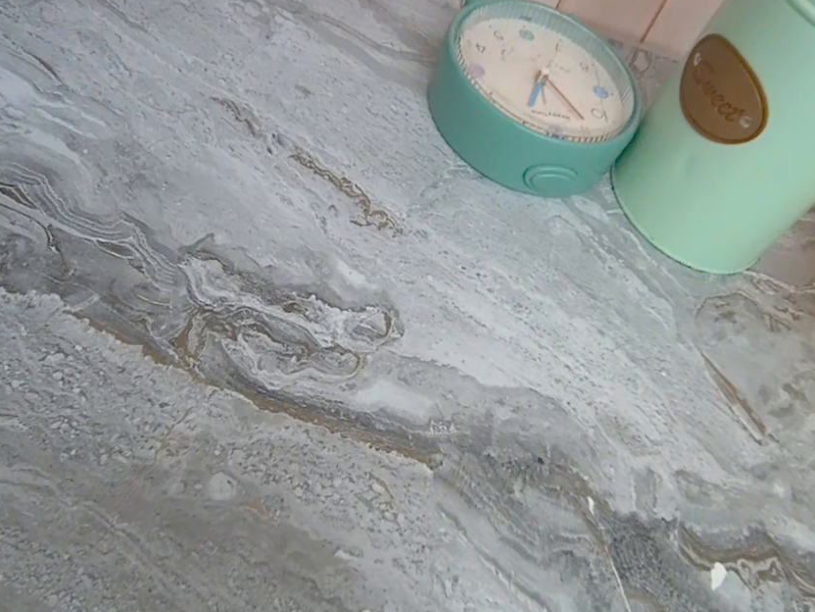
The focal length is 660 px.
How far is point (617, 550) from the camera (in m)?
0.28
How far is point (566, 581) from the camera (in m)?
0.27
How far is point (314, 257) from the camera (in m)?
0.31
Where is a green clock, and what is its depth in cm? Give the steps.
Position in the image: (533, 95)
Edges: (445, 43), (617, 154)
Apparent span = sqrt((617 - 445)^2 + (154 - 43)^2) = 205 px
Physical span: about 11.1 cm
Distance = focal length * physical span / apparent span = 660 * 11.1 / 205 = 35.7 cm
